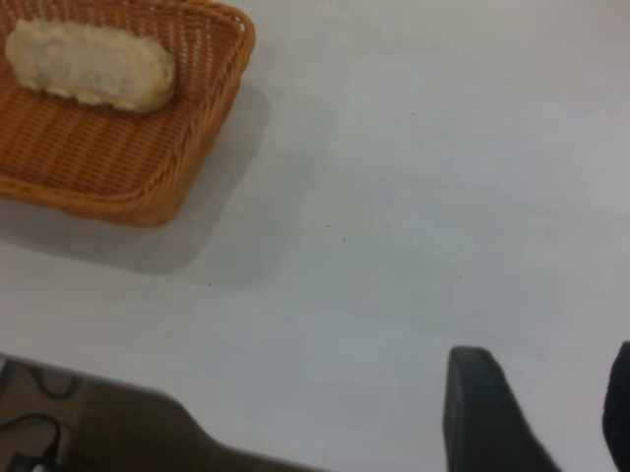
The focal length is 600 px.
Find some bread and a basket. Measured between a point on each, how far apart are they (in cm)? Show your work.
Bread: at (90, 64), depth ≈ 49.2 cm
Basket: at (118, 167), depth ≈ 49.3 cm
Offset in the image plane ≈ 8.7 cm
Depth offset = 49.3 - 49.2 = 0.1 cm
Straight-line distance = sqrt(offset in the image plane^2 + depth offset^2) = sqrt(8.7^2 + 0.1^2) = 8.7 cm
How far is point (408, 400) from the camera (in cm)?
41.0
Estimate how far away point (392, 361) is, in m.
0.423
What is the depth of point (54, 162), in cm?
49.5
